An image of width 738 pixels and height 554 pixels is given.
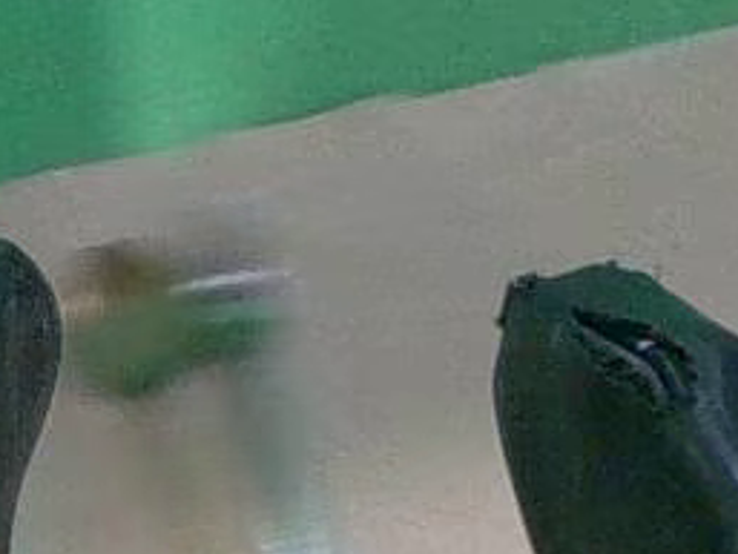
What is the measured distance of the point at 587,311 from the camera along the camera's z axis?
9.0 cm

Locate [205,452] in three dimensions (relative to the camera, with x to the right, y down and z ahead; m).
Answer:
(-0.043, 0.046, 0.306)

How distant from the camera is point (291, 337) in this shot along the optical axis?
34.9cm

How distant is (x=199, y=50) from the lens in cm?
42.0

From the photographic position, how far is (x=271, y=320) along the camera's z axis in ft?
1.168

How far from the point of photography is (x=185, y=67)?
16.54 inches

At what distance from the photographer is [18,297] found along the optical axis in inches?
3.56

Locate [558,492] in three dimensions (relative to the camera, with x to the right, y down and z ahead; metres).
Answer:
(0.014, 0.017, 0.095)

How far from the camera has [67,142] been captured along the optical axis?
0.413 metres

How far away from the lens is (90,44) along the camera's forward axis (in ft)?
1.307

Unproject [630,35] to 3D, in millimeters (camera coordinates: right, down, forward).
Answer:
(109, -103, 514)

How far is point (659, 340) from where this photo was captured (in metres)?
0.084
